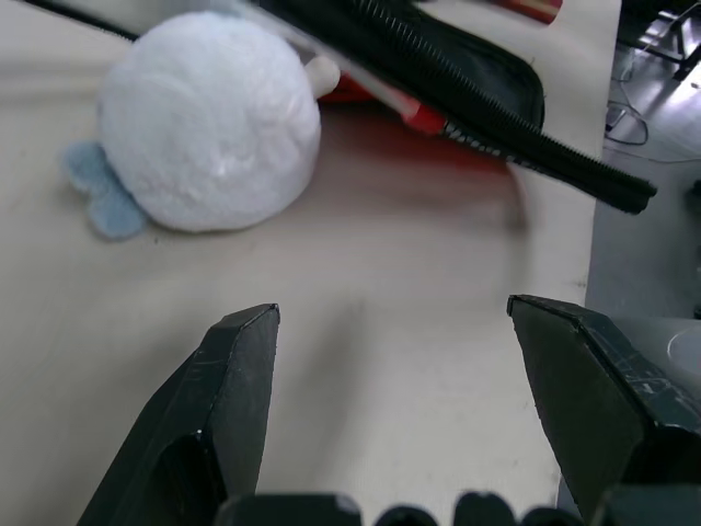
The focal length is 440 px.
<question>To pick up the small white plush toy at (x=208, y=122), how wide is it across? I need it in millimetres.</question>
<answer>76 mm.</answer>
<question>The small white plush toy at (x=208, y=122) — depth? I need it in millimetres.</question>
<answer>138 mm.</answer>
